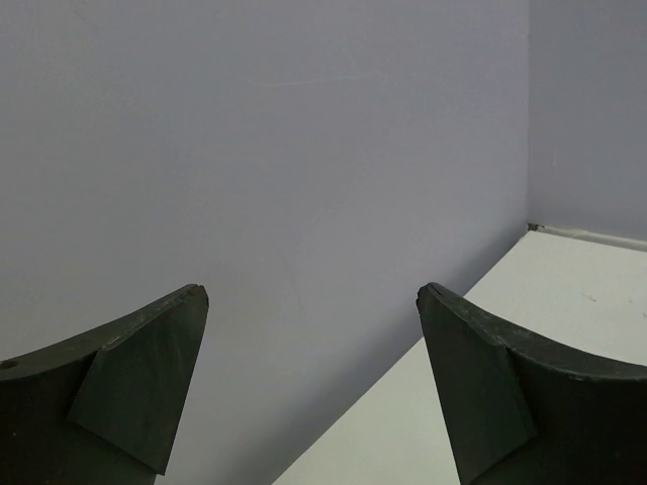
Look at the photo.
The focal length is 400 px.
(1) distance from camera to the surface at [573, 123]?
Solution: ~54.0 cm.
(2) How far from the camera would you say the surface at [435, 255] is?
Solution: ~49.9 cm.
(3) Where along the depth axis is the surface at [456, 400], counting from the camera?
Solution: ~11.2 cm.
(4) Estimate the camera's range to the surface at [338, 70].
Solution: ~33.5 cm.
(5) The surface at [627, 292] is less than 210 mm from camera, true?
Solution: No.
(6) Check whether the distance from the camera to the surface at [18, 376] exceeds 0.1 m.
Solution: No.
